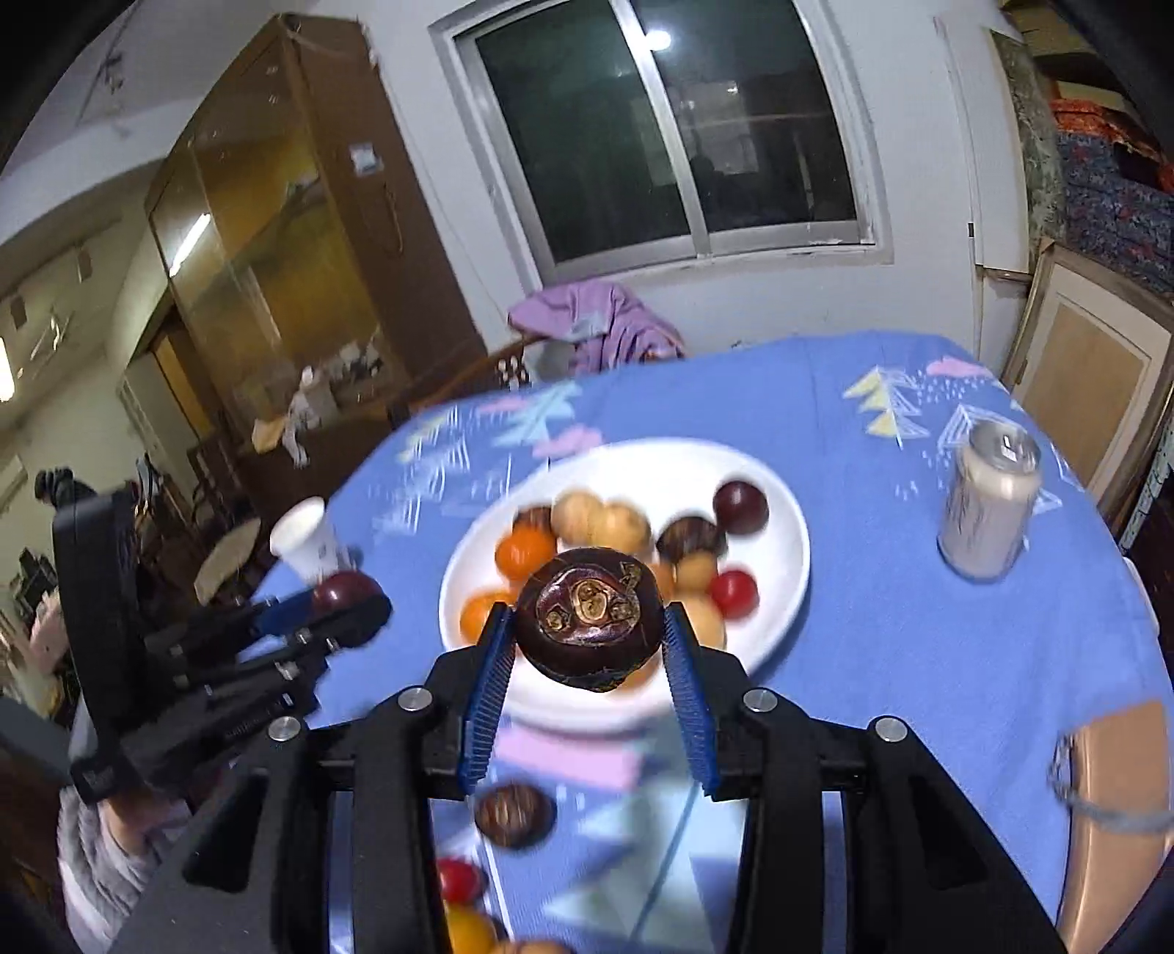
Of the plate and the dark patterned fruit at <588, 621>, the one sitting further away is the plate.
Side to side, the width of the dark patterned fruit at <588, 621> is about 0.042 m.
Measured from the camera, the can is 0.199 m away.
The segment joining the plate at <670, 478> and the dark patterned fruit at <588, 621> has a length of 0.268 m.
